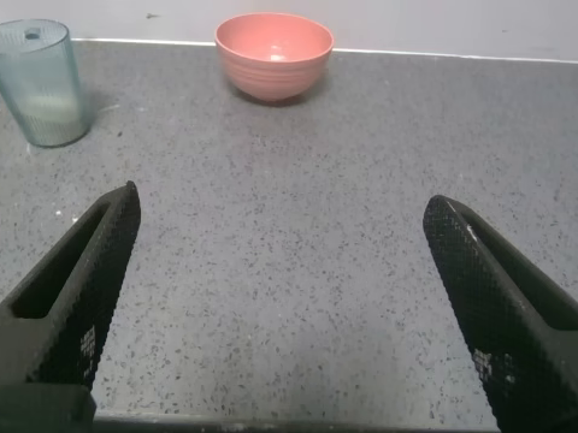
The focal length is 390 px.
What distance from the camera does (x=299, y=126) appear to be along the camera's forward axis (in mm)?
473

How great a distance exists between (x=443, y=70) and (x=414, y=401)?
512mm

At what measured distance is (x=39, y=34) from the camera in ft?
1.238

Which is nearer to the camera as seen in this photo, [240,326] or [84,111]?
[240,326]

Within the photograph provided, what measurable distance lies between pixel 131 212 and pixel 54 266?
3.2 centimetres

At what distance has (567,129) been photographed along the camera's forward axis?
52.3 cm

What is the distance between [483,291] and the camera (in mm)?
92

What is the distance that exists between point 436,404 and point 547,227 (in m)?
0.225

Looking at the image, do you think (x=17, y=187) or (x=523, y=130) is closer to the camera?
(x=17, y=187)

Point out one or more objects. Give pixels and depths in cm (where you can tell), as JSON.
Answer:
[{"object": "bowl", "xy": [273, 54]}, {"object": "cup", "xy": [33, 82], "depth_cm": 34.6}]

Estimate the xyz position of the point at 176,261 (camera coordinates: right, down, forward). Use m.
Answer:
(-0.094, 0.037, 0.316)

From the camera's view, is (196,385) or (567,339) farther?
(196,385)

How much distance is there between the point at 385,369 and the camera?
0.273 meters

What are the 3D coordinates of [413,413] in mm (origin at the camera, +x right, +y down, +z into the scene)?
(79, 125, 255)

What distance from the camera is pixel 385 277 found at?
329 mm

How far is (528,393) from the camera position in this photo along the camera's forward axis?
0.077 metres

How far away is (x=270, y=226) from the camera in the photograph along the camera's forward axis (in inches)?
13.95

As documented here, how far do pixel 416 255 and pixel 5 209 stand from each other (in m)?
0.373
